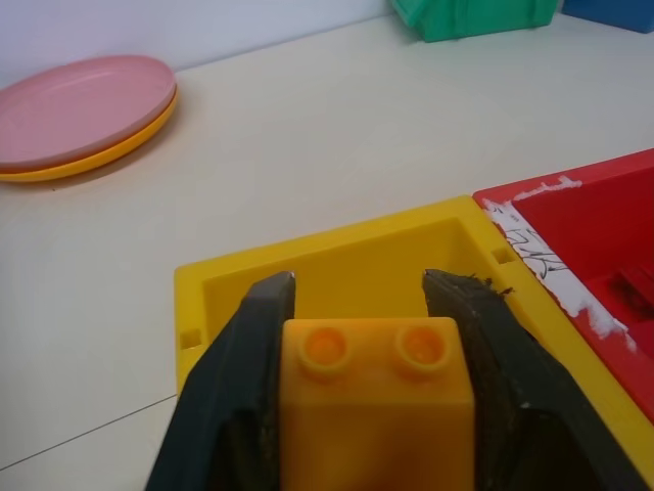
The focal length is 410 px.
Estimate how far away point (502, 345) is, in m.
0.068
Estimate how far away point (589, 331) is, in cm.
11.8
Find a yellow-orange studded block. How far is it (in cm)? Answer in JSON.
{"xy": [378, 400], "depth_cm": 6.6}
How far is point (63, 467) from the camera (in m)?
0.178
